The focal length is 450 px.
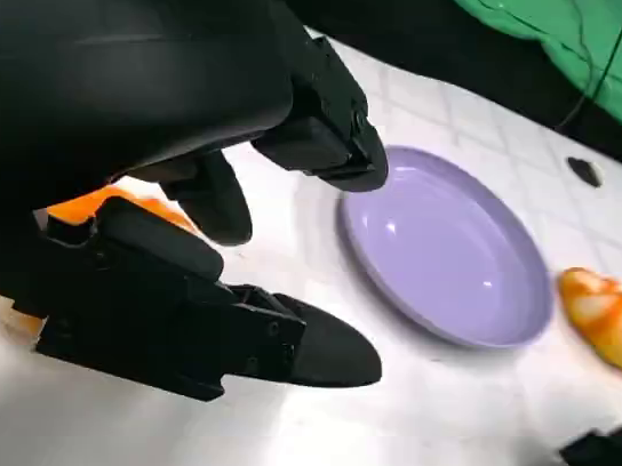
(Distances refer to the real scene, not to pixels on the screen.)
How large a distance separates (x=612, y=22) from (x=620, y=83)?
0.276 metres

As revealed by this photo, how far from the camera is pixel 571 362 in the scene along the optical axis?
37.5 cm

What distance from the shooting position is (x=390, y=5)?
0.548 meters

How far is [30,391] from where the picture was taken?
201 mm

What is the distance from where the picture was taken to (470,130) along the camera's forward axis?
1.828 feet

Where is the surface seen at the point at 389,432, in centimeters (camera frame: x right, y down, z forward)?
(4.7, 11.9, 26.7)

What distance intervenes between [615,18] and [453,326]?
2.779 ft

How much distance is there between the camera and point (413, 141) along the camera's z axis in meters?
0.485

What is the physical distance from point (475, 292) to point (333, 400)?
0.561 feet

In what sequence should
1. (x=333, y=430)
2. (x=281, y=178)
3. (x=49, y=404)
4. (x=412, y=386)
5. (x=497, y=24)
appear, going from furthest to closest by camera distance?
(x=497, y=24), (x=281, y=178), (x=412, y=386), (x=333, y=430), (x=49, y=404)

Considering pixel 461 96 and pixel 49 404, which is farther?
pixel 461 96

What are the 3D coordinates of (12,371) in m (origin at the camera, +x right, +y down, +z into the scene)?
(-0.139, 0.065, 0.203)

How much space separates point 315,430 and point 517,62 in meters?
0.567

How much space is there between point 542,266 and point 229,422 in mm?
302

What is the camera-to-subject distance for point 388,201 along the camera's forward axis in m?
0.392

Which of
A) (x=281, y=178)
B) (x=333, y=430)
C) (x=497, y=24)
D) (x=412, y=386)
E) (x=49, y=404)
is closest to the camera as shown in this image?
(x=49, y=404)

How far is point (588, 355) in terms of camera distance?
1.283 ft

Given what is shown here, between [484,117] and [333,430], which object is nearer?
[333,430]

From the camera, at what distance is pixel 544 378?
351 mm

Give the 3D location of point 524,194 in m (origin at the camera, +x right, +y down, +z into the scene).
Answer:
(0.242, -0.044, 0.517)

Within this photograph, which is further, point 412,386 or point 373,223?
point 373,223

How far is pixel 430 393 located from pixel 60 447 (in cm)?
21.6

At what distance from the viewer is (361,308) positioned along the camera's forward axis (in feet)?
1.036
